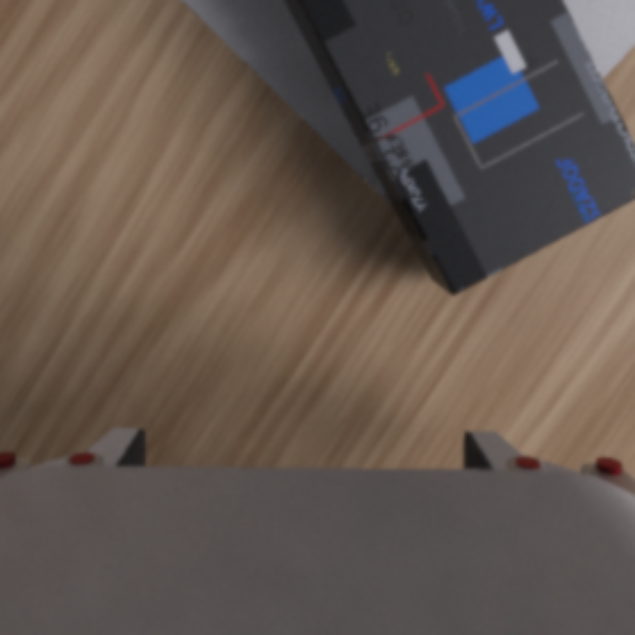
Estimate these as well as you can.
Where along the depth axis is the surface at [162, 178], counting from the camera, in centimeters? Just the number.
15.2
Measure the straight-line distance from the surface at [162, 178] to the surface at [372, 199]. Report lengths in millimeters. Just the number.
51
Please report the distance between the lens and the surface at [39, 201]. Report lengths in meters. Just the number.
0.152
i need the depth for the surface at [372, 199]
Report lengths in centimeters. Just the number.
15.6
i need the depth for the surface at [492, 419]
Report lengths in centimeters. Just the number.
17.0
